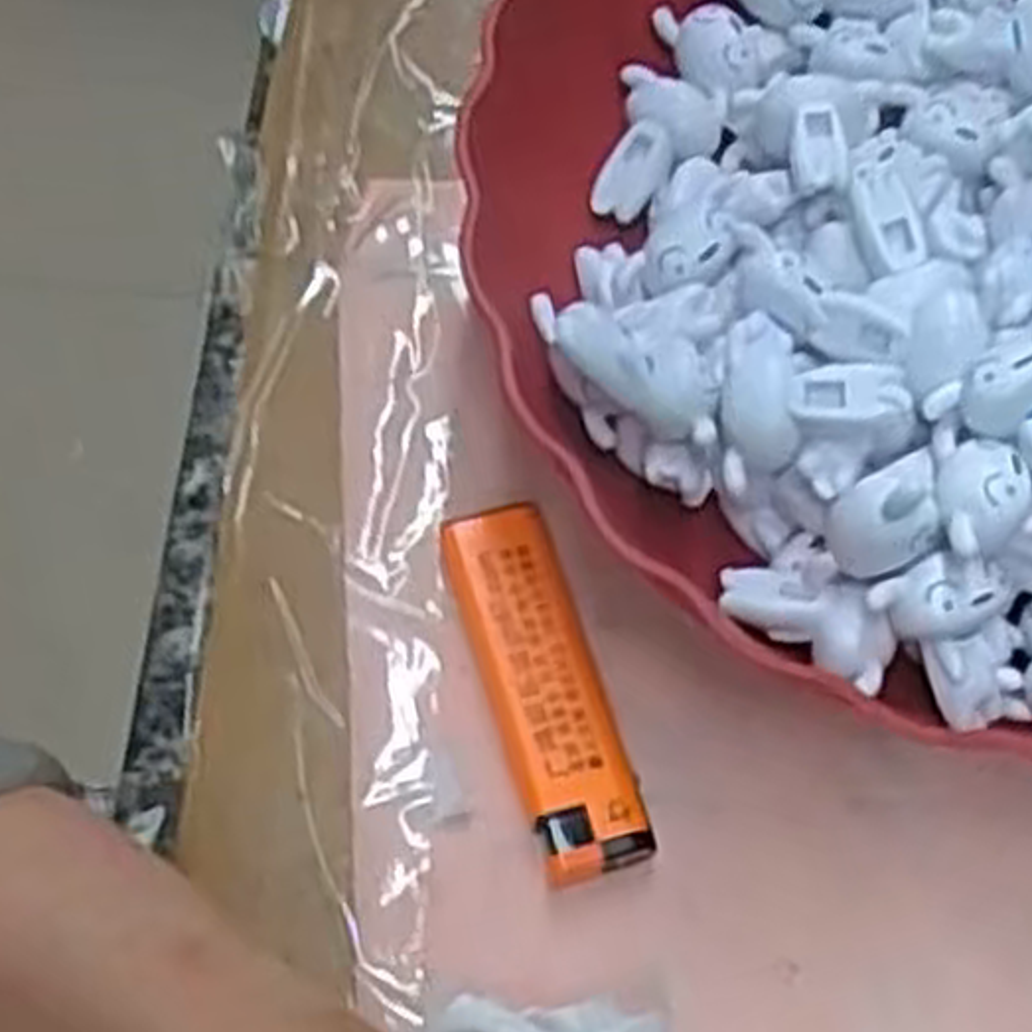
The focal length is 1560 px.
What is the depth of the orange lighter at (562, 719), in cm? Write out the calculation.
Endpoints: (485, 511), (606, 874)
Actual size: about 8.0 cm
Size in the image = sqrt((606 - 485)^2 + (874 - 511)^2) = 383 px
Distance from the camera = focal length * actual size / size in the image = 1560 * 8.0 / 383 = 32.6 cm
